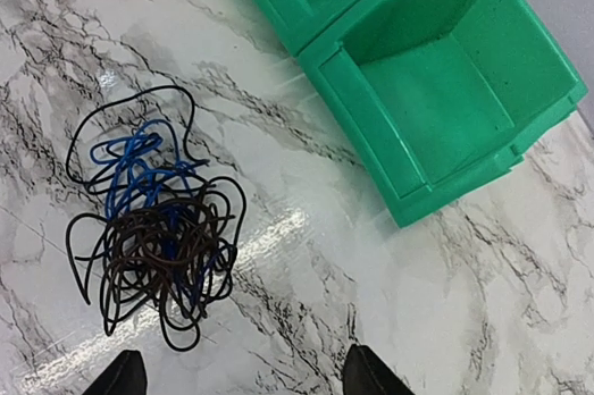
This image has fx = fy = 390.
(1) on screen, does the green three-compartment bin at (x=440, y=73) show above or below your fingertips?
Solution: The green three-compartment bin at (x=440, y=73) appears above the fingertips in the picture.
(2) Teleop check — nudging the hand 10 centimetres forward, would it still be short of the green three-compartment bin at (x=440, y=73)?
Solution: Yes.
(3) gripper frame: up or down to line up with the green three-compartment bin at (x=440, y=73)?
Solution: To aim directly at the green three-compartment bin at (x=440, y=73), the end effector must shift, in its own frame, up.
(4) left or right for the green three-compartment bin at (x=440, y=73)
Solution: Aligning the TCP with the green three-compartment bin at (x=440, y=73) requires a shift to the right.
